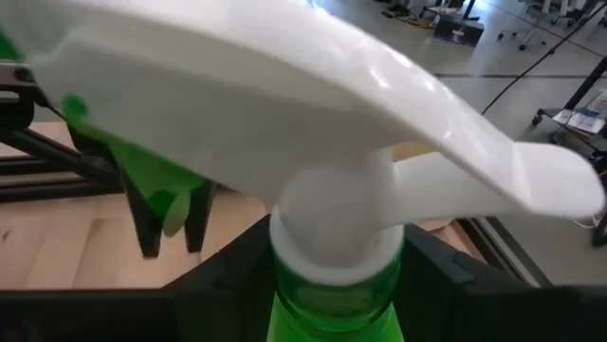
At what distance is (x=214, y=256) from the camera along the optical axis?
0.233 feet

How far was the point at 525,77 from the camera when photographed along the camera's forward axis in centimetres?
302.0

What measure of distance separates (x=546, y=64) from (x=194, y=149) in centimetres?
434.3

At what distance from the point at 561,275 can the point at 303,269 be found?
1898 millimetres

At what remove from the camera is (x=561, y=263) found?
148.9 centimetres

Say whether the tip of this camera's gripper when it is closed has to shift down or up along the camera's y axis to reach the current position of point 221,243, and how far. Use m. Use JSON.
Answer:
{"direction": "down", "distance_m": 0.071}

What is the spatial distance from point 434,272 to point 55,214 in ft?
1.548

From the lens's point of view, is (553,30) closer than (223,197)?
No

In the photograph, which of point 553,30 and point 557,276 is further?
point 553,30

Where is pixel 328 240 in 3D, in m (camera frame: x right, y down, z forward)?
(0.006, 0.016, 0.071)

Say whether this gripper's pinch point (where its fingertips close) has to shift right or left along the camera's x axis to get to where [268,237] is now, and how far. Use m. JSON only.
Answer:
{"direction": "left", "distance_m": 0.019}

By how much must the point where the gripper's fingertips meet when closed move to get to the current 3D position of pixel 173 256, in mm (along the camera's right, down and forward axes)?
(-165, 82, 260)

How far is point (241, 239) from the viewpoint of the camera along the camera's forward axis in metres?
0.080

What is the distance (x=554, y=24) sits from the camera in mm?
3721

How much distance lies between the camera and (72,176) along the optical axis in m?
0.422

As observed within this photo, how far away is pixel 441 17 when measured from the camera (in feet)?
12.069

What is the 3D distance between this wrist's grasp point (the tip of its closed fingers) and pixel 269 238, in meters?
0.033

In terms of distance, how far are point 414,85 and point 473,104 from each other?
2885mm

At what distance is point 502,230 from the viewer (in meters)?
0.438

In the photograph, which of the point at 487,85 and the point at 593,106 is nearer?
the point at 593,106

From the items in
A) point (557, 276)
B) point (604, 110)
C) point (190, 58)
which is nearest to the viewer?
point (190, 58)

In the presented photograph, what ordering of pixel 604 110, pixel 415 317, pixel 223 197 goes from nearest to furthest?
1. pixel 415 317
2. pixel 223 197
3. pixel 604 110

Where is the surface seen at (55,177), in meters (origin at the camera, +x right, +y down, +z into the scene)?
(-0.336, 0.007, 0.416)

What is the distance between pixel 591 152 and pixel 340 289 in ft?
9.285

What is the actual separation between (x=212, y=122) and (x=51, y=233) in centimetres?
43.0

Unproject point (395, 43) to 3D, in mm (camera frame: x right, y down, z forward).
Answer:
(1013, -1382, 3283)

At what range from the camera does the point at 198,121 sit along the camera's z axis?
0.198 ft
